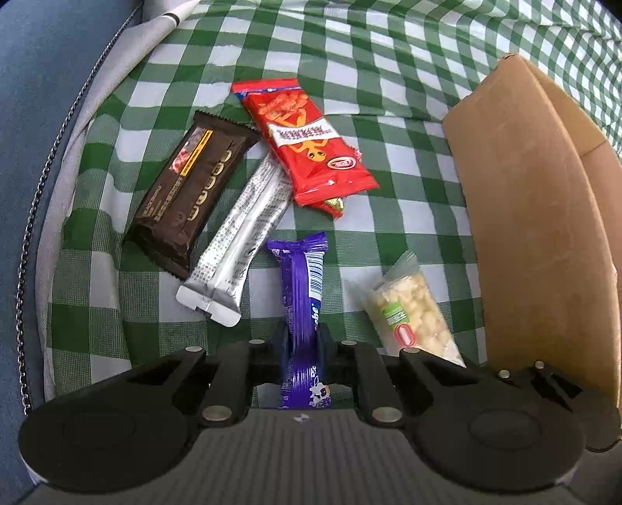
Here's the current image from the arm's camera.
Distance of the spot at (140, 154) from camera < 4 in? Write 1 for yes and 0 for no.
0
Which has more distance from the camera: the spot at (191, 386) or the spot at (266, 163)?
spot at (266, 163)
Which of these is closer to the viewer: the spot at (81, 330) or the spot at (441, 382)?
spot at (441, 382)
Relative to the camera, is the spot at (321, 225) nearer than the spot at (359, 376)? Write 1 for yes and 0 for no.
0
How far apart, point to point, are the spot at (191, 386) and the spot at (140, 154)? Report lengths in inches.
7
